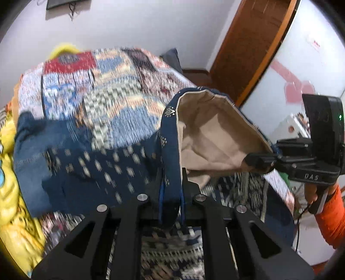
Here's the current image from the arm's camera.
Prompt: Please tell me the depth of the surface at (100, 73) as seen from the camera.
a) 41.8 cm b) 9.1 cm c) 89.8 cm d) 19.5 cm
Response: a

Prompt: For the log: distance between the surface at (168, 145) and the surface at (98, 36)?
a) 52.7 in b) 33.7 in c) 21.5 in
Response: a

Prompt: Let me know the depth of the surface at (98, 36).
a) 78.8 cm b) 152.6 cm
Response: a

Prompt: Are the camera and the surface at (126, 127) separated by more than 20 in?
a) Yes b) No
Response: b

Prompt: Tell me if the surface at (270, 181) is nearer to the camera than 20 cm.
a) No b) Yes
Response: a

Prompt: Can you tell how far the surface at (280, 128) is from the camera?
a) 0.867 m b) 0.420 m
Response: a

